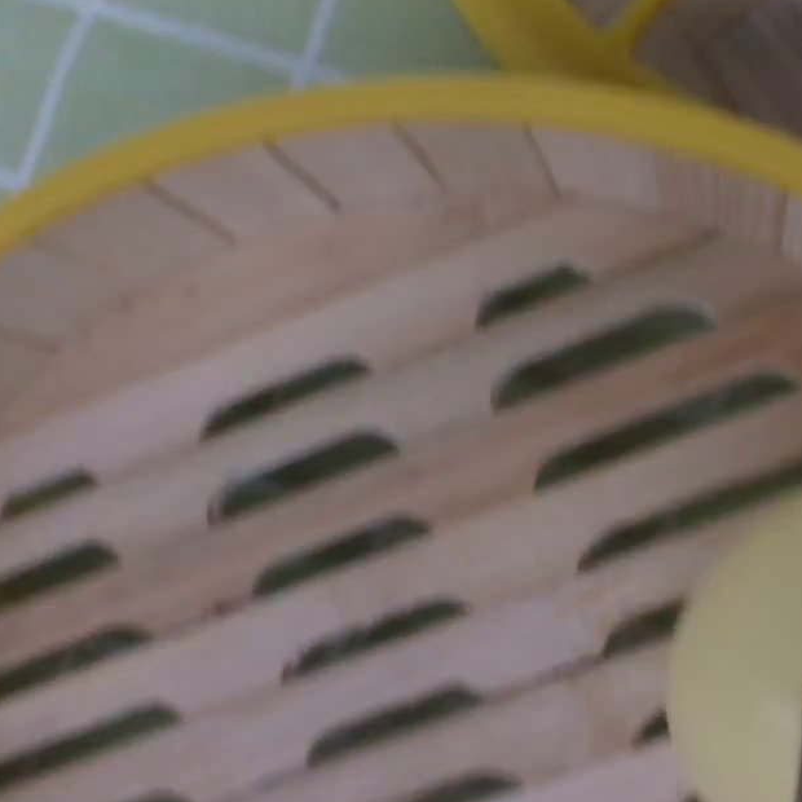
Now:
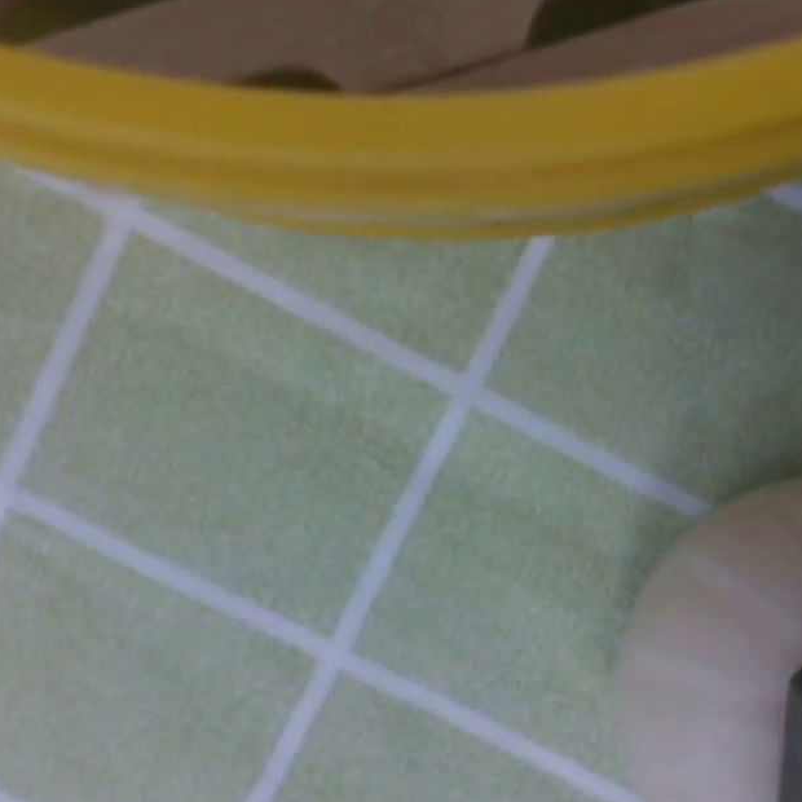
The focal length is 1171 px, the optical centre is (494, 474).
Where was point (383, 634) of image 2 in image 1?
out of view
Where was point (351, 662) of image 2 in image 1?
out of view
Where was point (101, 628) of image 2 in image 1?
out of view
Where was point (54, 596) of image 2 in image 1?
out of view
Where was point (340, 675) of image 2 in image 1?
out of view
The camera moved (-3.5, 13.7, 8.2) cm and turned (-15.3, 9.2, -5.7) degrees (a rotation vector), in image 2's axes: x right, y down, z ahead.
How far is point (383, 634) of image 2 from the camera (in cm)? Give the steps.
In image 1: out of view, so can't triangulate
Estimated depth ~ 15.7 cm
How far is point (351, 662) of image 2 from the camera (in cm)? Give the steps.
In image 1: out of view, so can't triangulate
Estimated depth ~ 15.8 cm
